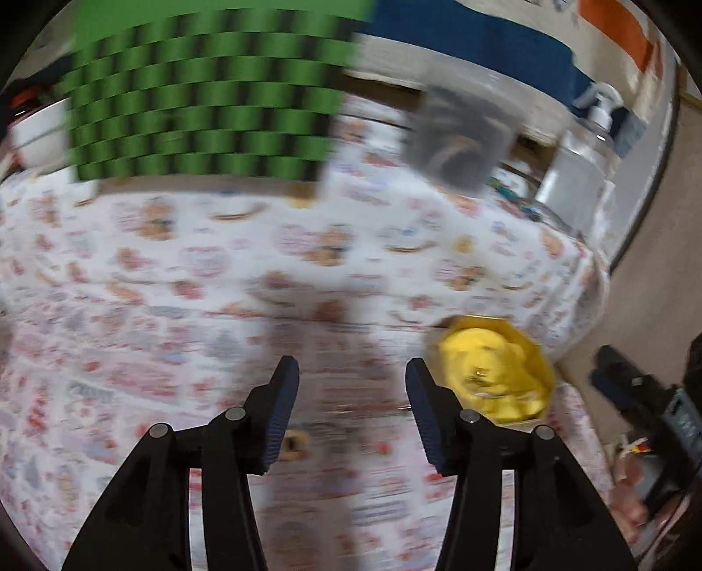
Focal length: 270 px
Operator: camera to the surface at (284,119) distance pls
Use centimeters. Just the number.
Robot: 10.7
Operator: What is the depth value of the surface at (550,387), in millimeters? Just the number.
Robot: 186
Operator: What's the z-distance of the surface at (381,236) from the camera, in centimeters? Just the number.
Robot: 19.3
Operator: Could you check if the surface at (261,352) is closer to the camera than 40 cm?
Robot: Yes.
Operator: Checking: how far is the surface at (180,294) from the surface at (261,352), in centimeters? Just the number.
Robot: 9.0
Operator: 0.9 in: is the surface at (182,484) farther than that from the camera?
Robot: Yes.
